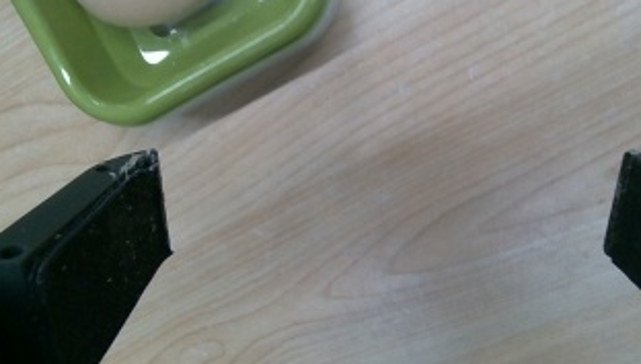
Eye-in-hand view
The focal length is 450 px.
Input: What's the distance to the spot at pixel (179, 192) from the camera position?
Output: Approx. 0.185 meters.
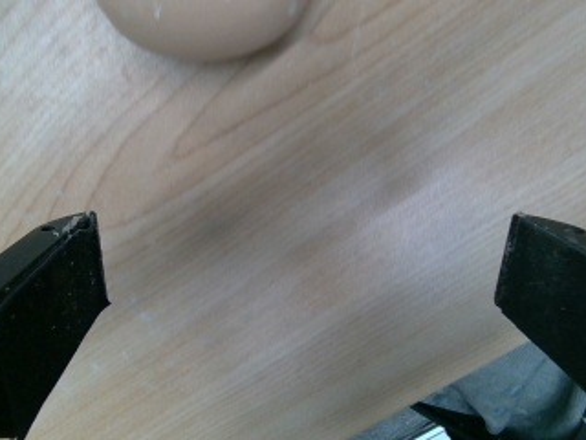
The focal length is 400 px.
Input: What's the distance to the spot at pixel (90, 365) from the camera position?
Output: Approx. 0.141 meters.
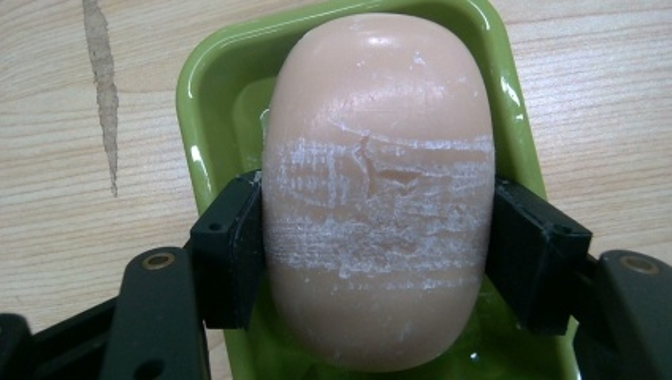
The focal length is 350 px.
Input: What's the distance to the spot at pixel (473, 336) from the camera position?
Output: Approx. 0.115 meters.
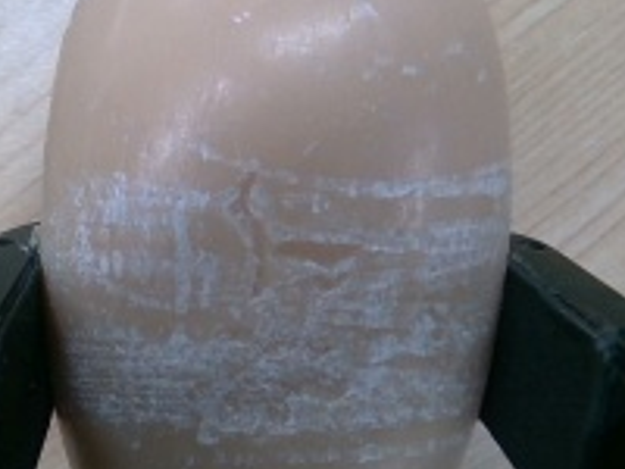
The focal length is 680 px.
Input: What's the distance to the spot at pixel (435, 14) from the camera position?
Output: Approx. 0.075 meters.
